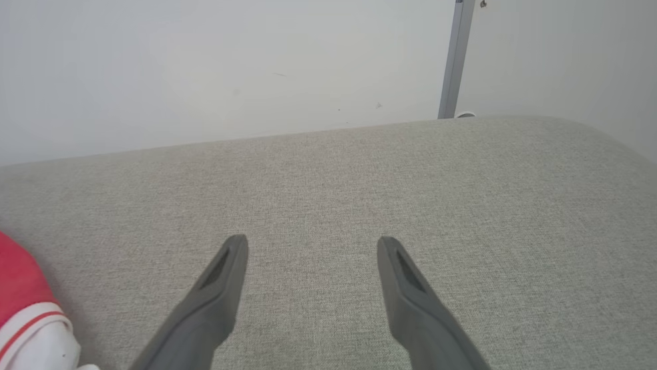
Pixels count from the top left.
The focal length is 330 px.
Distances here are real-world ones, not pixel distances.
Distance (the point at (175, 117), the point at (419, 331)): 53cm
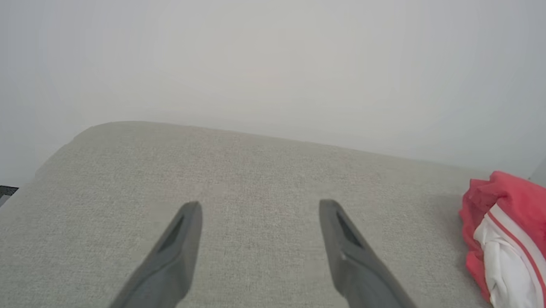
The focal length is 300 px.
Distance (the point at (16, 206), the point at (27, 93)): 37cm
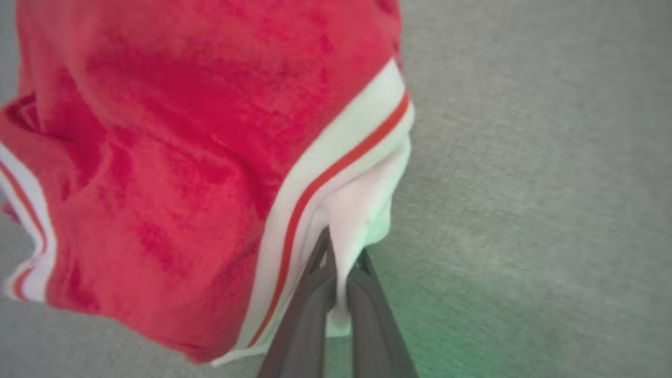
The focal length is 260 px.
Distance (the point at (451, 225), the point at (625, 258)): 8cm
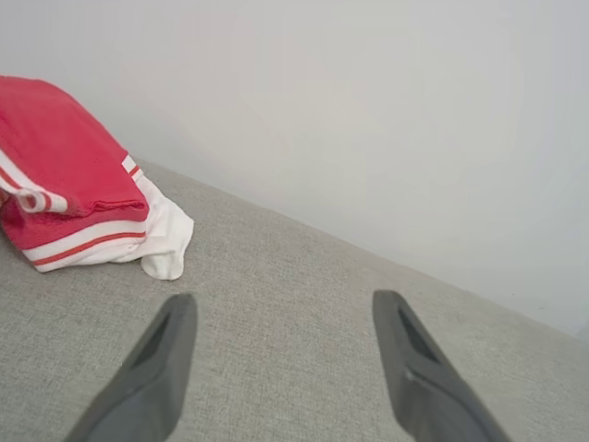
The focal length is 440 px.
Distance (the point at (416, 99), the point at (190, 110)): 29cm
